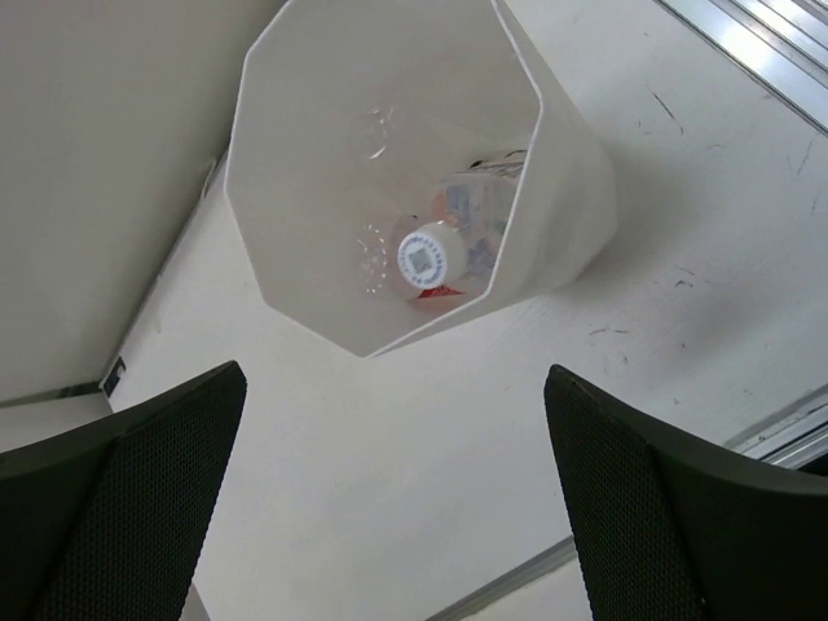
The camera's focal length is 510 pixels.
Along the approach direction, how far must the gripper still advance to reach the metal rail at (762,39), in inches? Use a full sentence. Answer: The fingertips would draw level with the metal rail at (762,39) after a forward move of 13.5 in.
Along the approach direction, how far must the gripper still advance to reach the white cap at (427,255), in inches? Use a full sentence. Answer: The fingertips would draw level with the white cap at (427,255) after a forward move of 3.8 in.
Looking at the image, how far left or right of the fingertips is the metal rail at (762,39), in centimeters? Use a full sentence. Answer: Laterally, the metal rail at (762,39) lies away from the gripper tips by 28.0 cm to the right.
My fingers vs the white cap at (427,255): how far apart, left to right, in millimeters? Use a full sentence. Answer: Centering the tool tip on the white cap at (427,255) calls for a sideways translation of 12 mm to the right.
